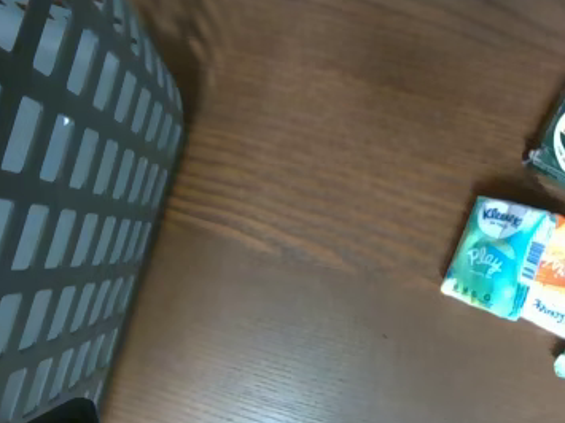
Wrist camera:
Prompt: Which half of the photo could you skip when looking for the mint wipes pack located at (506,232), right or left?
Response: Left.

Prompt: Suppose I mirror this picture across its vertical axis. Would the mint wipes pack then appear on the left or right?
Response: Left.

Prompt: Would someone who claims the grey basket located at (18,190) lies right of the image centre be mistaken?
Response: Yes.

